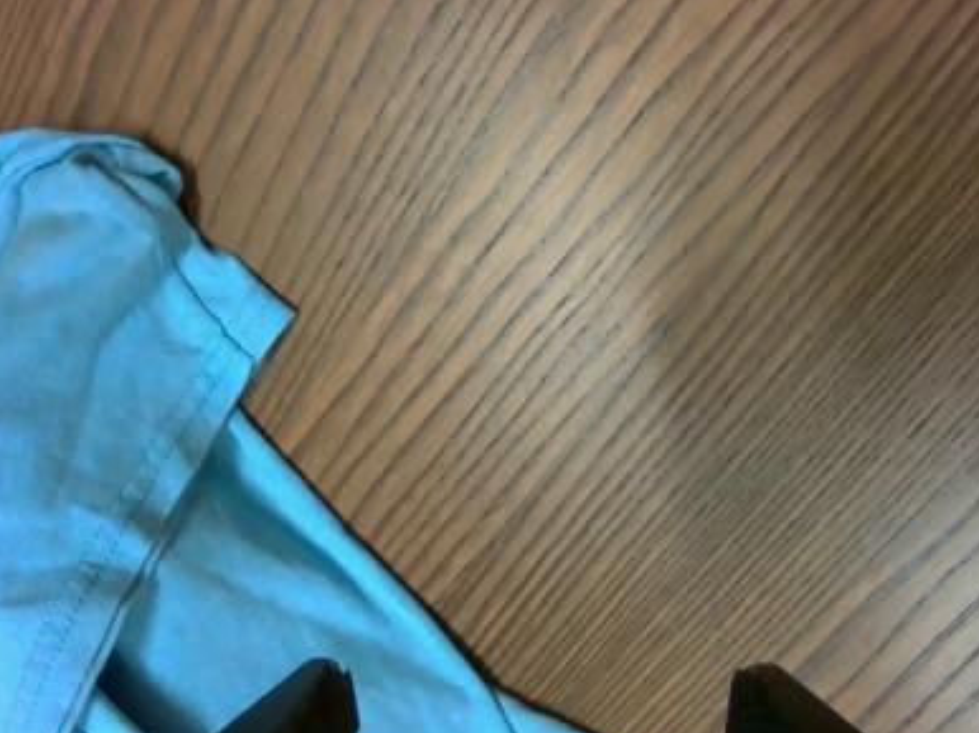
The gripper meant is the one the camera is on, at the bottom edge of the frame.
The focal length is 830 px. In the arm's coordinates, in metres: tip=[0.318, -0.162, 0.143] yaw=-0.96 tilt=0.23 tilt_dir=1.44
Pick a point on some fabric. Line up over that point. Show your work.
Fabric: pixel (6, 343)
Where the gripper would land: (630, 385)
Offset right in the picture ~ -0.171 m
Offset up in the picture ~ 0.012 m
Picture right, in the arm's axes = (cos(yaw), sin(yaw)) = (cos(-0.96), sin(-0.96)) = (0.574, -0.819)
Picture up, in the arm's axes = (-sin(yaw), cos(yaw)) = (0.819, 0.574)
Move = offset right * picture right + offset up * picture up = -0.171 * (0.574, -0.819) + 0.012 * (0.819, 0.574) = (-0.088, 0.147) m
New position = tip + move = (0.318, -0.162) + (-0.088, 0.147) = (0.230, -0.015) m
Length of the move = sqrt((-0.088)**2 + 0.147**2) = 0.171 m
Lined up to begin with (within 0.02 m)? 0.171 >= 0.02, so no
